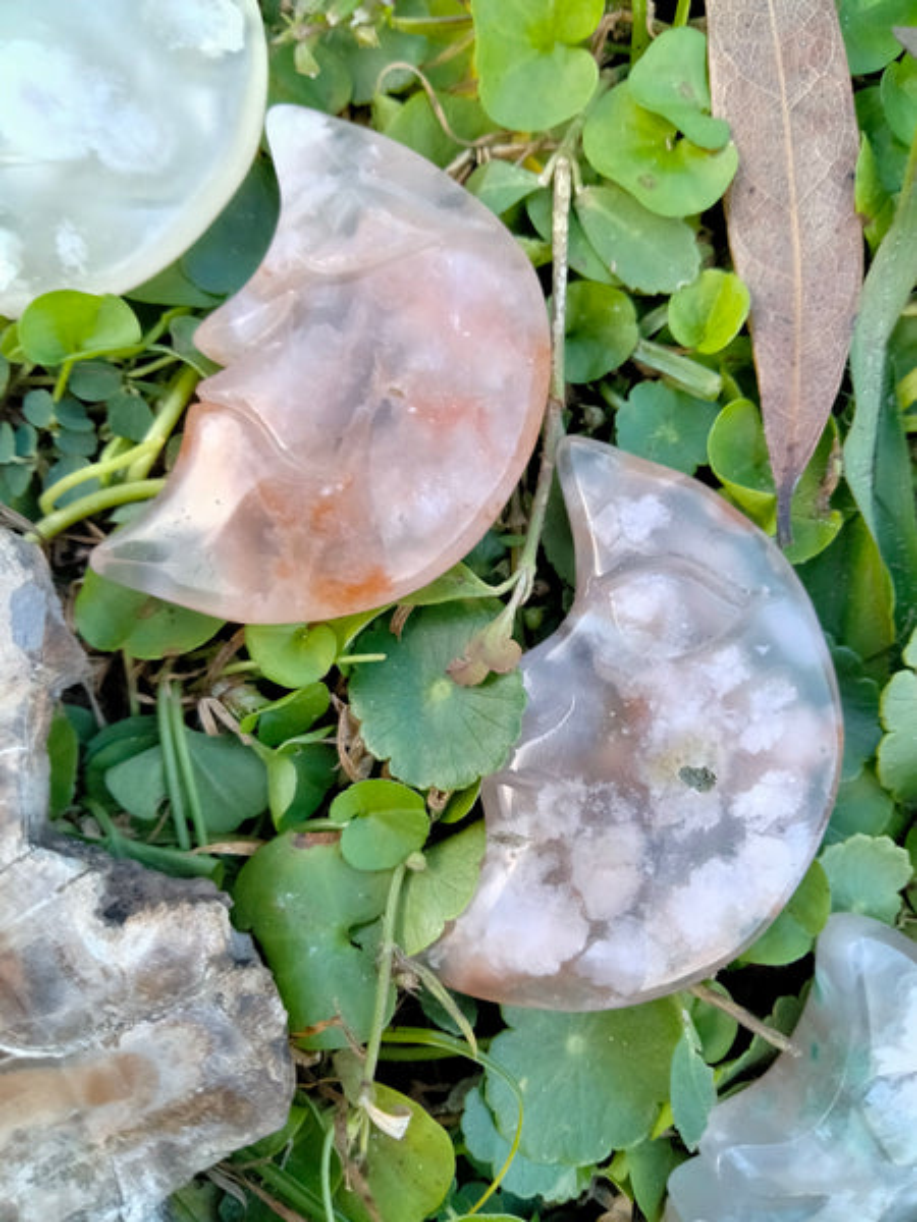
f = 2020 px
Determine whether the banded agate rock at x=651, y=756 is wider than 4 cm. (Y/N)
N
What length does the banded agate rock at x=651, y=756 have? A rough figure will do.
~5 cm
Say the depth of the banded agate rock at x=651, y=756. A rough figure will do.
~18 cm
